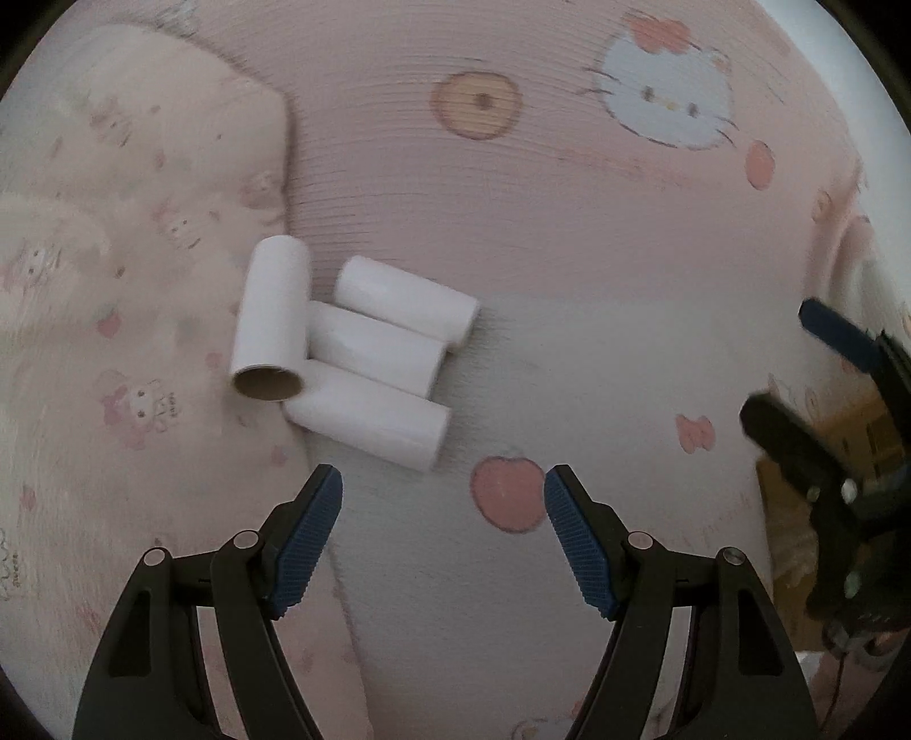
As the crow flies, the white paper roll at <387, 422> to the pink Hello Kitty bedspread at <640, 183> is 28.9 cm.
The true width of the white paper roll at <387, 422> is 3.9 cm.
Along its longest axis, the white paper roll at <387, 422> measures 8.1 cm.
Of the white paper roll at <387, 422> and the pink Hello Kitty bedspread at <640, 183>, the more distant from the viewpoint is the pink Hello Kitty bedspread.
